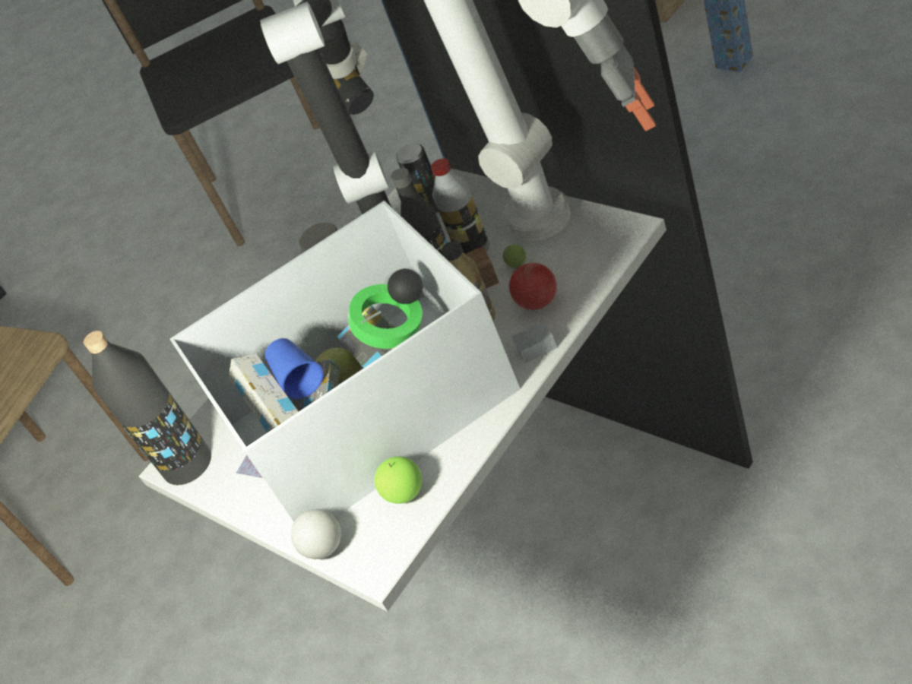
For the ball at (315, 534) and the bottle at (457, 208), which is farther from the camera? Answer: It's the bottle.
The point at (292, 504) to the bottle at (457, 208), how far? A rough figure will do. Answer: Close to 0.6 m.
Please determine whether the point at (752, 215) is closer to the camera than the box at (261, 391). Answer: no
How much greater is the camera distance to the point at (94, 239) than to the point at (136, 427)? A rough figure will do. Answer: About 2.1 m.
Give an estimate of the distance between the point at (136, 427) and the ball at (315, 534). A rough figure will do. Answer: About 0.3 m apart.
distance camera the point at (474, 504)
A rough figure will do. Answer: The depth is 2.8 m.
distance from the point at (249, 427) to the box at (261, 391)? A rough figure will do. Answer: Around 0.2 m, point to point.
